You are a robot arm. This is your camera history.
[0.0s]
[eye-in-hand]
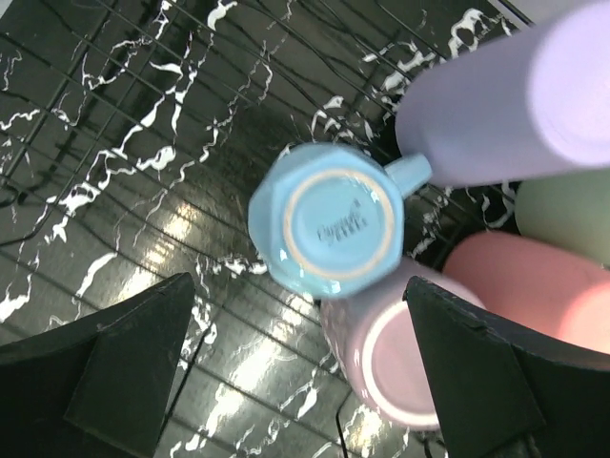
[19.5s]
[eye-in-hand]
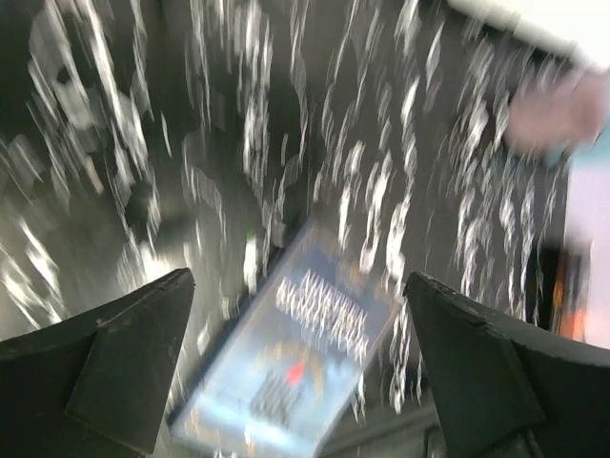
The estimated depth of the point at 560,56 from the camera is 563 mm.
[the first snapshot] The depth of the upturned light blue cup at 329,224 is 163 mm.
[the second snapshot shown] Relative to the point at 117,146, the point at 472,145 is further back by 208 mm.
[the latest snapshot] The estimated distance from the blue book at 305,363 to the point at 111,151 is 242 mm.
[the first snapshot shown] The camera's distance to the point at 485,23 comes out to 282 mm.
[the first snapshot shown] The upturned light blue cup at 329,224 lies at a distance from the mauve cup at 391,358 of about 78 mm.
